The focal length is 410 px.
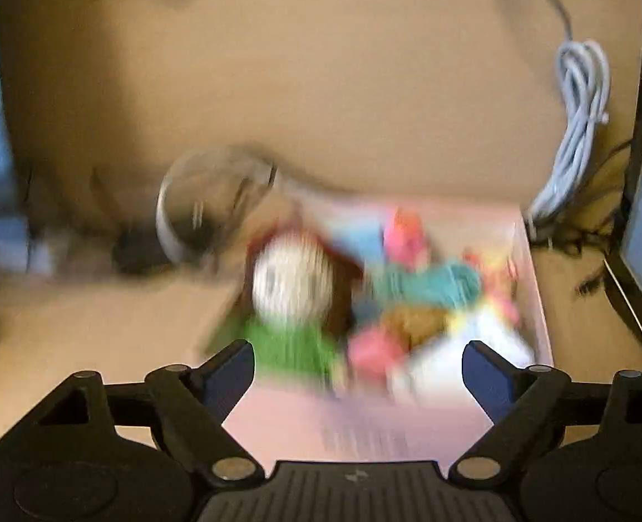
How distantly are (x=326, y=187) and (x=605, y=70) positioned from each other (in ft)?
0.907

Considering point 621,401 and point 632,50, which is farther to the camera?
point 632,50

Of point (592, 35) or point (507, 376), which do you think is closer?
point (507, 376)

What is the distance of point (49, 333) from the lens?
34.1 cm

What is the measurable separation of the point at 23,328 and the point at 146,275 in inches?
6.06

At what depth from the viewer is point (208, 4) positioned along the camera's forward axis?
1.063 feet

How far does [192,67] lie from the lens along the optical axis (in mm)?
362

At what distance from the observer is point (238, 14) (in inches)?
12.81

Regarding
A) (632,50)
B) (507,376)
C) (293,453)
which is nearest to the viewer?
(507,376)

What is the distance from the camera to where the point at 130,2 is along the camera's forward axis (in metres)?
0.333

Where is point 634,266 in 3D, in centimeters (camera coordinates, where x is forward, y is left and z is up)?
(25.6, -24.3, -0.6)

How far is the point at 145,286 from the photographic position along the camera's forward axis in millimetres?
389

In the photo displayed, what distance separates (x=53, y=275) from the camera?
1.402 feet

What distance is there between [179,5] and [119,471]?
1.326ft

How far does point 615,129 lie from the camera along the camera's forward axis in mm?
290

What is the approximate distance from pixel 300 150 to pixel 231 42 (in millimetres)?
126

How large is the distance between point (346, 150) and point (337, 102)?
0.152ft

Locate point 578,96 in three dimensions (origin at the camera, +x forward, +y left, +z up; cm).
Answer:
(27.7, -21.2, 13.7)

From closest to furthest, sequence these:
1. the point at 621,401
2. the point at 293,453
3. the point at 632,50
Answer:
the point at 621,401, the point at 293,453, the point at 632,50

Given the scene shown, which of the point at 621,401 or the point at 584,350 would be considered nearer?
the point at 621,401

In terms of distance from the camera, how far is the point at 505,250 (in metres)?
0.312

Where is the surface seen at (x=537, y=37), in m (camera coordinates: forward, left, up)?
(0.278, -0.179, 0.189)

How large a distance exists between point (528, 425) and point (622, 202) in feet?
0.956
